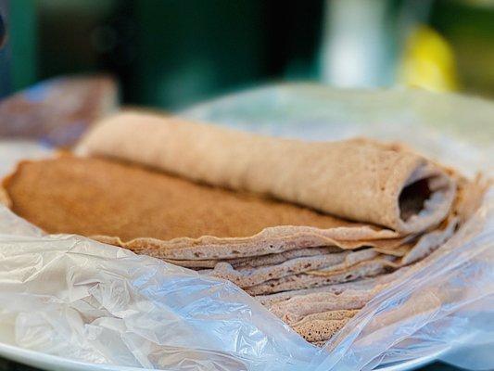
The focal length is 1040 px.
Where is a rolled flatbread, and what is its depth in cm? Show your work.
Pixel: (287, 168)
Endpoints: (90, 132), (451, 198)
Apparent size = √((451 - 90)² + (198 - 132)²) = 367 px
True size ≈ 23.0 cm
Distance from the camera = focal length × true size / apparent size = 1040 × 23.0 / 367 = 65.2 cm
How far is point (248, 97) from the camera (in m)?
0.858
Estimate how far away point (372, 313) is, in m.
0.582
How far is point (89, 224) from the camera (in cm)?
63.5
